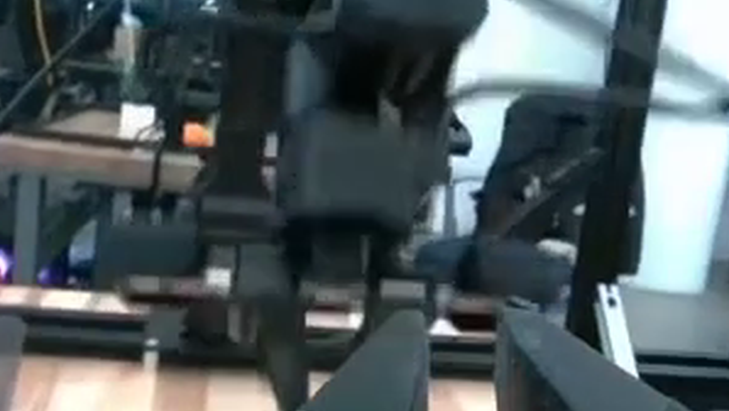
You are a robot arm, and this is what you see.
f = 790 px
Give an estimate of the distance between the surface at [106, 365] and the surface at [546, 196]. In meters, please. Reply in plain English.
The distance from the surface at [106, 365] to the surface at [546, 196] is 0.43 meters.
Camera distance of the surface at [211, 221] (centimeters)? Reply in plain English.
The distance from the camera to the surface at [211, 221] is 32 centimeters.
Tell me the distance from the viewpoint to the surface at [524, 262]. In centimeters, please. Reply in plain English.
Looking through the camera, the surface at [524, 262] is about 33 centimeters away.
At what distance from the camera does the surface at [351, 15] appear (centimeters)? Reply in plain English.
From where the picture was taken, the surface at [351, 15] is about 30 centimeters away.
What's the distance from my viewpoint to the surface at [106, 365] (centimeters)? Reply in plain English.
The camera sees the surface at [106, 365] at a depth of 68 centimeters.
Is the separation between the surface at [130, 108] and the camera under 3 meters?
Yes.
